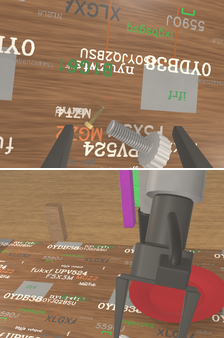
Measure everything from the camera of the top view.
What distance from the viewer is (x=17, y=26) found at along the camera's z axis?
0.595 ft

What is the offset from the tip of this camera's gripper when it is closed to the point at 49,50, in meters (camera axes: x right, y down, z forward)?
(-0.075, -0.072, 0.046)

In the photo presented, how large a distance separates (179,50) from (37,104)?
17.5 cm

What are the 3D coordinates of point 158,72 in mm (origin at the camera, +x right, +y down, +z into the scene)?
(56, -14, 210)

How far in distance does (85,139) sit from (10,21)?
0.147 m

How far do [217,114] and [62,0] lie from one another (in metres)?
0.231

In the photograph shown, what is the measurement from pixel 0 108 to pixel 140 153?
15.3 cm

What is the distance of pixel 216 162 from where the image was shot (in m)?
0.222

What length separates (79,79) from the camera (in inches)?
7.57

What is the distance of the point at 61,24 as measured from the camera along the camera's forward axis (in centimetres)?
19.0

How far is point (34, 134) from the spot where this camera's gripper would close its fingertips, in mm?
100

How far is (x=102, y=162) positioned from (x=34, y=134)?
79 mm

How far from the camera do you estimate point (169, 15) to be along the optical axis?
21.4cm

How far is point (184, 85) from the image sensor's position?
216 mm

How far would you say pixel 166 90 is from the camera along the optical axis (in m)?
0.211

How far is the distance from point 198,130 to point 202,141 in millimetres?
15

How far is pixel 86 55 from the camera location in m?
0.194

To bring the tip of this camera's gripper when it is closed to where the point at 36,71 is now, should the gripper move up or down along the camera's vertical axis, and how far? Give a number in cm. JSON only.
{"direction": "up", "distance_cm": 5.0}

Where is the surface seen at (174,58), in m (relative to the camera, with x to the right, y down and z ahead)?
(0.077, -0.031, 0.214)

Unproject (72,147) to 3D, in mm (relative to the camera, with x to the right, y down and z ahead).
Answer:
(-42, 69, 189)

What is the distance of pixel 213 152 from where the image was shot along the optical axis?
22.2 centimetres
